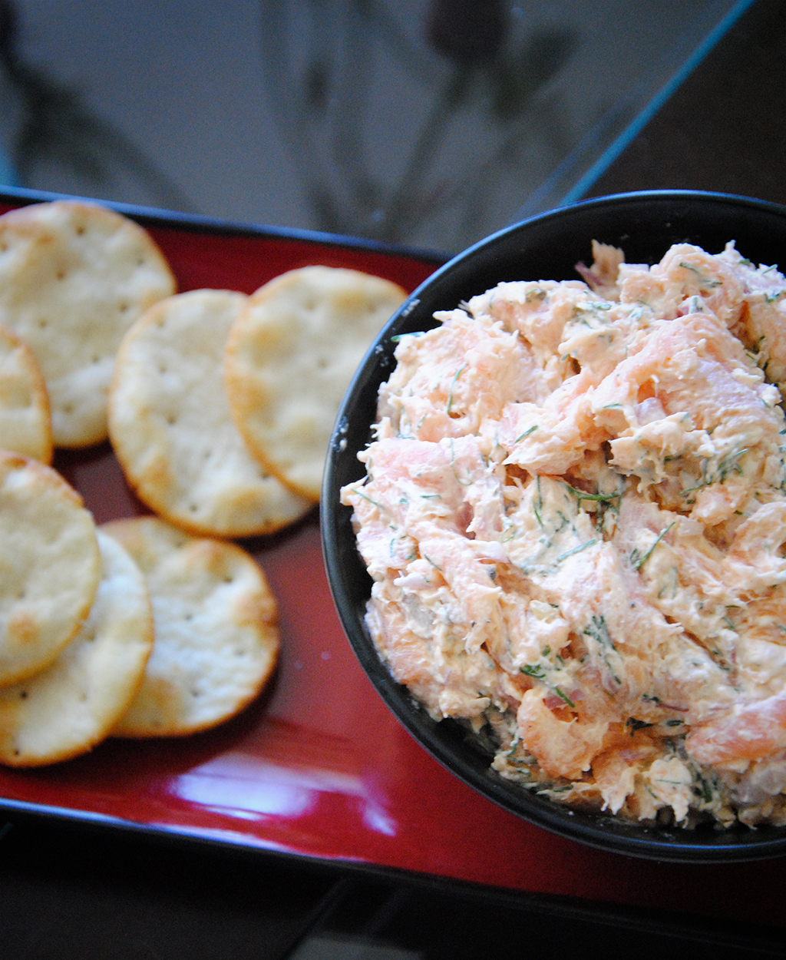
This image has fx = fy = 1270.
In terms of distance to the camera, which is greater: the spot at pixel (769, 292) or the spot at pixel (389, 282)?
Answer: the spot at pixel (389, 282)
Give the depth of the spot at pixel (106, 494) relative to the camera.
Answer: 28 cm
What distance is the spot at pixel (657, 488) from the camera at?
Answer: 20 cm
